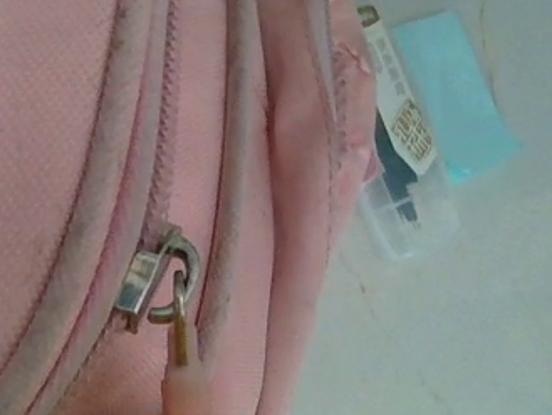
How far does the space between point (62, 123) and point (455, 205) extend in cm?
24.4

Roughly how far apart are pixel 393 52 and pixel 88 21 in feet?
0.732

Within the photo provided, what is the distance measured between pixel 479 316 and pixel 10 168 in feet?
0.835

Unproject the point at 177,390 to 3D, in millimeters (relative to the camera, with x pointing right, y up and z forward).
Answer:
(-13, -23, 82)

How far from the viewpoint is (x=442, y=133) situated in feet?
1.016

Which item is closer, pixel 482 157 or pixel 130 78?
pixel 130 78

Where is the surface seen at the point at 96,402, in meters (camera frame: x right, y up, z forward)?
(-0.023, -0.025, 0.083)

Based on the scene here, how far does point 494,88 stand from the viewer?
13.32 inches

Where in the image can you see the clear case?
(401, 175)

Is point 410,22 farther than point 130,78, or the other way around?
point 410,22

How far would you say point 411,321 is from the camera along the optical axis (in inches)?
10.93

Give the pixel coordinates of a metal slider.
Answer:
(155, 276)

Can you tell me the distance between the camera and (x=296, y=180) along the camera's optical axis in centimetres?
13.4

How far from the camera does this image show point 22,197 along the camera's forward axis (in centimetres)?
8.1

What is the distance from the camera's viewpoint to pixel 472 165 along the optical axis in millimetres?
316

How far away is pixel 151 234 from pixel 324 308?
0.167 metres

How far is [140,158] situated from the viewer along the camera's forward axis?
0.095 meters

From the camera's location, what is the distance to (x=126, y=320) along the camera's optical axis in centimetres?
8.7

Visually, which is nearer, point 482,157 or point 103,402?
point 103,402
